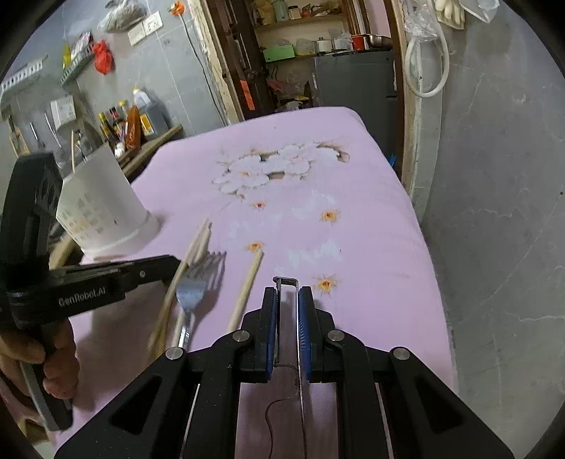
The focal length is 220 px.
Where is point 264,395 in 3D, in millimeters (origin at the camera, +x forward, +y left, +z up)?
(99, 11, -89)

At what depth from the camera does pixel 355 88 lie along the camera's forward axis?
881mm

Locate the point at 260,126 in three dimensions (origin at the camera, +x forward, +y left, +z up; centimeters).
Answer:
(39.7, 4.8, 22.5)

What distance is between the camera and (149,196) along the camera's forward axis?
315 millimetres

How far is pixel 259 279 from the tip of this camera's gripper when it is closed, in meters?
0.033

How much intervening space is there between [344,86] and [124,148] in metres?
1.079

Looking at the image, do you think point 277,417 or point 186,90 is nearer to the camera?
point 277,417

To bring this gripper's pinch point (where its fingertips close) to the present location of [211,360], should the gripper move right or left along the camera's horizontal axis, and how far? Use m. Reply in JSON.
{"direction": "left", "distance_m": 0.025}

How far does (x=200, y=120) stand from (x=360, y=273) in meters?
0.881

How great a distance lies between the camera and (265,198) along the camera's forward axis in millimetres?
224

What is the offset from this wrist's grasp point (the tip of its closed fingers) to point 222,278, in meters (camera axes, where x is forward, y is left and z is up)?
(0.035, 0.049, 0.005)

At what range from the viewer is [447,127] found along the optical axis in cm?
56.7

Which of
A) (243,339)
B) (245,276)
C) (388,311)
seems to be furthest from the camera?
(245,276)

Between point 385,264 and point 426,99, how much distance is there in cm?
82.4

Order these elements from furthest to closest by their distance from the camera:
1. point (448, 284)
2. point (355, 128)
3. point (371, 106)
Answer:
1. point (371, 106)
2. point (448, 284)
3. point (355, 128)

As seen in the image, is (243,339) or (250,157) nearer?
(243,339)

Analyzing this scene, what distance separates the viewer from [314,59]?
0.794 m

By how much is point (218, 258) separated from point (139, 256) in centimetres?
12.3

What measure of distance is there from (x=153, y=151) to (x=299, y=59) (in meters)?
1.604

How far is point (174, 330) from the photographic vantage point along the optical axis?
0.137 meters

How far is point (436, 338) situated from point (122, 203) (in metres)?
0.309

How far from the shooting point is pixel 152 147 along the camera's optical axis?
61.1 cm

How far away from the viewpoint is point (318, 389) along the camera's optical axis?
0.315 ft

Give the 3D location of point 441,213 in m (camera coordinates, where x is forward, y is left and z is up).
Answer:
(0.767, -0.691, 0.108)

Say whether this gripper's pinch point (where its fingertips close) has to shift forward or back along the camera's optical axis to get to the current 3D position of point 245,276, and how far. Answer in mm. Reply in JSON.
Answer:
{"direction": "forward", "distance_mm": 31}

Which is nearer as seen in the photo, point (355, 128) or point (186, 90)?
point (355, 128)

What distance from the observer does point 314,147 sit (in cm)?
29.0
